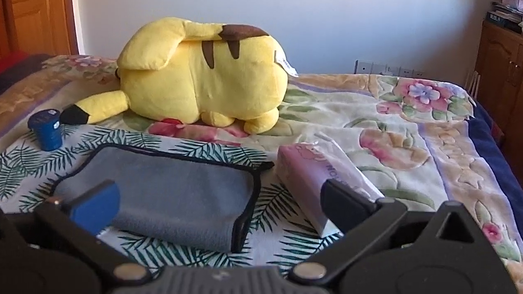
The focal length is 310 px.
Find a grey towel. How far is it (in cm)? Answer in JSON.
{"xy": [182, 200], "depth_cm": 41.6}
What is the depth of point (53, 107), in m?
0.703
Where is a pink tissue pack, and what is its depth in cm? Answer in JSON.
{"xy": [303, 166], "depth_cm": 41.2}
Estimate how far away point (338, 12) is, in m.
1.421
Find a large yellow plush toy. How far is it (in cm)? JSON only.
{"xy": [187, 71], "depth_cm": 63.8}
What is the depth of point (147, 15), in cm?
170.4
